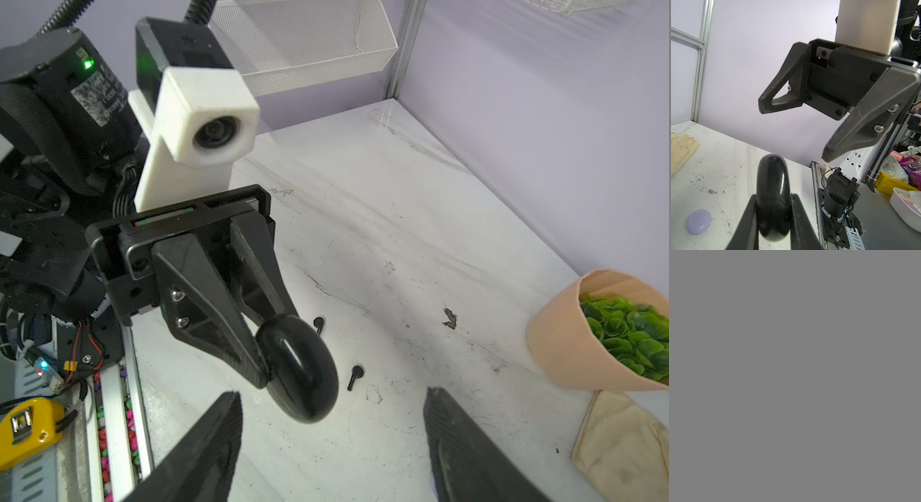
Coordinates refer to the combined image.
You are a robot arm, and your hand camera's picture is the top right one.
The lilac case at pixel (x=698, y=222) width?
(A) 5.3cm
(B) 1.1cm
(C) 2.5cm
A
